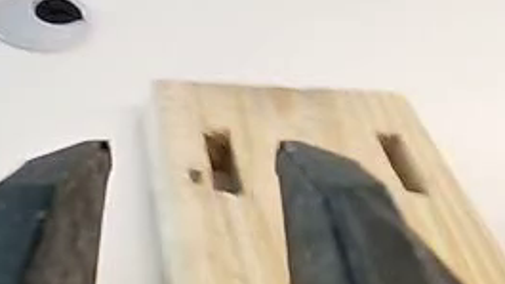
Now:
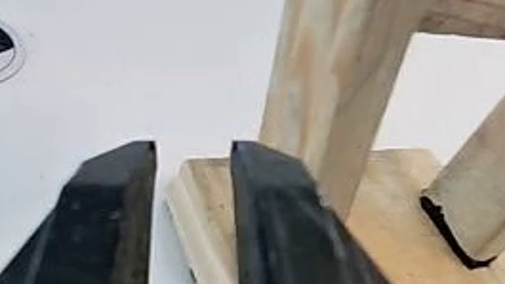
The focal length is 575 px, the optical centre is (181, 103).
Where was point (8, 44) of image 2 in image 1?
[78, 17]
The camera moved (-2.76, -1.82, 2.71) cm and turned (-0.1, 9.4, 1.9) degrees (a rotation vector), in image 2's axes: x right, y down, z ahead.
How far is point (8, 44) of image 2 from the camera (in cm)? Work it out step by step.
In image 1: (78, 17)
Lens distortion: small
Corrected for the turn = (78, 17) rotated by (0.1, -9.4, -1.9) degrees = (-26, 17)
Parallax in x = -26 - 8 = -34 px
Pixels from centre = -26 - 181 = -207 px
Depth = (focal length * move right - pixels from centre * move ahead) / parallax = (575 * (-2.76) - (-207) * 2.71) / (-34) = (-1587 - (-560.97)) / (-34) = -1026.03 / (-34) = 30.2 cm
